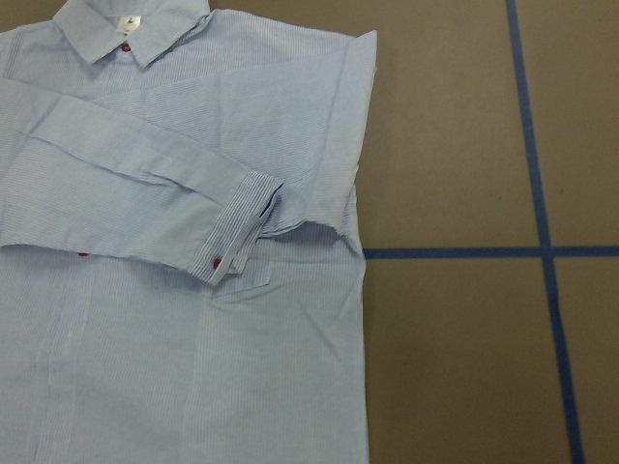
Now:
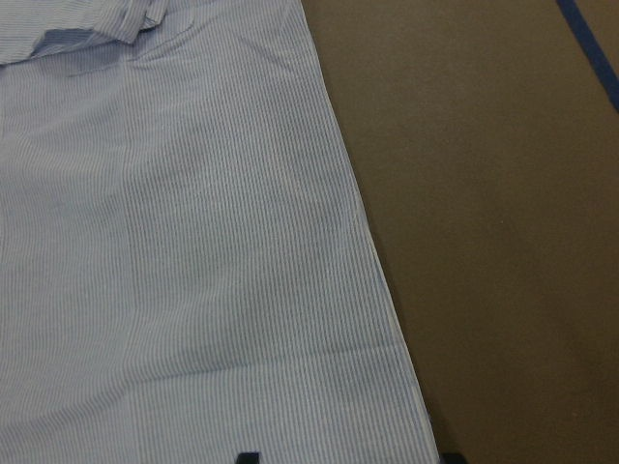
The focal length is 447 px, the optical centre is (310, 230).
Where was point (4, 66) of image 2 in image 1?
[99, 256]
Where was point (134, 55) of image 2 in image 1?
[214, 293]
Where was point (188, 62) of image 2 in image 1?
[258, 317]
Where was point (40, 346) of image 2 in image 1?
out of view
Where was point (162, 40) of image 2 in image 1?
[239, 286]
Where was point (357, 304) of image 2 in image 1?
out of view
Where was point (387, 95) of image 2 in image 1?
[409, 416]
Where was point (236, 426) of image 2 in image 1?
out of view
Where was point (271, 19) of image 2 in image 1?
[334, 304]
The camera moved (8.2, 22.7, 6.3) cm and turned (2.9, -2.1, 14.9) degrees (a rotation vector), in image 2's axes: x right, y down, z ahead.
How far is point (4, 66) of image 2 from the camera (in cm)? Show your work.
Match in image 1: (99, 256)
Lens distortion: small
Corrected for the turn = (99, 256) rotated by (-2.9, 2.1, -14.9) degrees = (134, 329)
Parallax in y = 329 − 66 = 263 px
Pixels from centre = 329 − 230 = 99 px
Depth = (focal length × move down − pixels from centre × move ahead) / parallax = (447 × 22.7 − 99 × 6.3) / 263 = (10146.9 − 623.7) / 263 = 9523.2 / 263 = 36.2 cm
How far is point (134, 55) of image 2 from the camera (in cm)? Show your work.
Match in image 1: (214, 293)
Lens distortion: small
Corrected for the turn = (214, 293) rotated by (-2.9, 2.1, -14.9) degrees = (252, 336)
Parallax in y = 336 − 55 = 281 px
Pixels from centre = 336 − 230 = 106 px
Depth = (focal length × move down − pixels from centre × move ahead) / parallax = (447 × 22.7 − 106 × 6.3) / 281 = (10146.9 − 667.8) / 281 = 9479.1 / 281 = 33.7 cm
